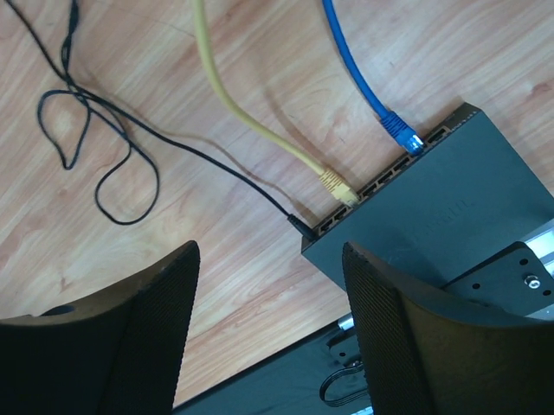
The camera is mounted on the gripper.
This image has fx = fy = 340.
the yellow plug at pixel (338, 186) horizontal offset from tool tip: Right 4.9 cm.
